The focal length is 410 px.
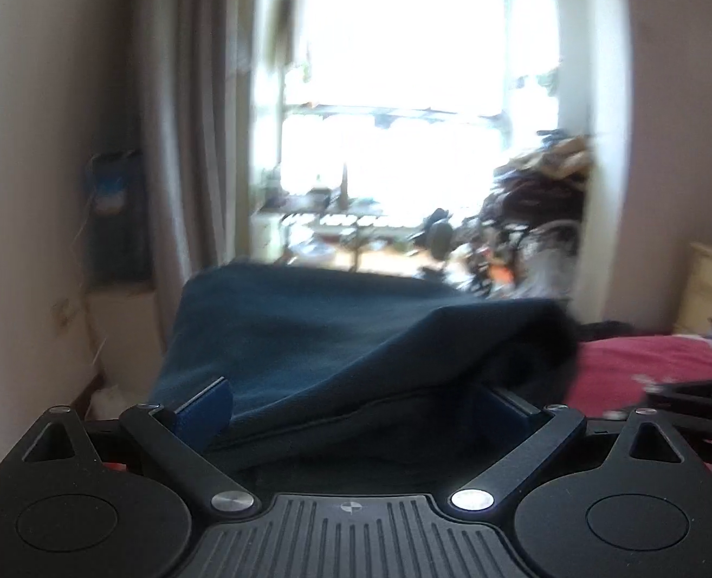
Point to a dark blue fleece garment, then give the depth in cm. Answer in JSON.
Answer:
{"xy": [330, 344], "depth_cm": 21.6}

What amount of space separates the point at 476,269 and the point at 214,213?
1405 mm

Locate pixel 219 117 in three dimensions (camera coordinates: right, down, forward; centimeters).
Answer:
(-43.4, -54.3, 115.9)

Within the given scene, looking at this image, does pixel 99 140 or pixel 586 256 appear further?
pixel 586 256

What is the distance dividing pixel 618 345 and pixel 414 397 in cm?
52.7

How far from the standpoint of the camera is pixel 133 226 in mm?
1015

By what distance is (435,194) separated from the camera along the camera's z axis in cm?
295.4

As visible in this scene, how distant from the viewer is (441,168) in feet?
9.50

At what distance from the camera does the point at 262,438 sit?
0.14 meters

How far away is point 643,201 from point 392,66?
2.03 m

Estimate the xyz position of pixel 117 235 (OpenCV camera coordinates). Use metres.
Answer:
(-0.681, -0.153, 1.011)

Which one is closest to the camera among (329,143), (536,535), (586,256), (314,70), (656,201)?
(536,535)

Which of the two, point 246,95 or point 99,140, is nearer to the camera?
point 99,140

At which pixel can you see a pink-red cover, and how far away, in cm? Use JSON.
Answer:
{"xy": [666, 360], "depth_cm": 46.6}

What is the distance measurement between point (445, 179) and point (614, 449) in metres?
3.03

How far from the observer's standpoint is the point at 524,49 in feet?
7.65

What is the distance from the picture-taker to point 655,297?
1419 millimetres

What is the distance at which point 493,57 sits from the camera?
258.8 cm

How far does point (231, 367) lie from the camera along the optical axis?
202 millimetres
